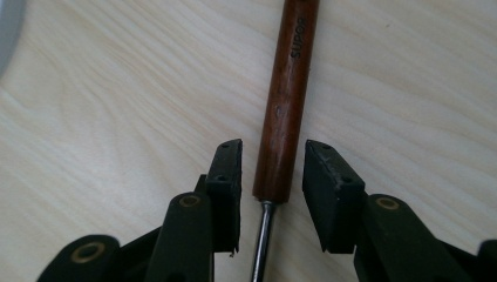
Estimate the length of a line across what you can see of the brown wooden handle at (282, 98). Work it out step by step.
True span ≈ 1.7 cm
Edges: (269, 97), (304, 102)
Apparent span = sqrt((304 - 269)^2 + (102 - 97)^2) = 35 px
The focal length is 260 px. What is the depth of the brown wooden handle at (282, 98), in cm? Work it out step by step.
Distance = focal length * true span / apparent span = 260 * 1.7 / 35 = 12.6 cm
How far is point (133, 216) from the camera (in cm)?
13.4
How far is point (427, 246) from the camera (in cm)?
5.1
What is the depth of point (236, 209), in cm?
7.5
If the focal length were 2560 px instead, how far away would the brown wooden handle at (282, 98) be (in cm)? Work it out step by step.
Distance = focal length * true span / apparent span = 2560 * 1.7 / 35 = 124.3 cm
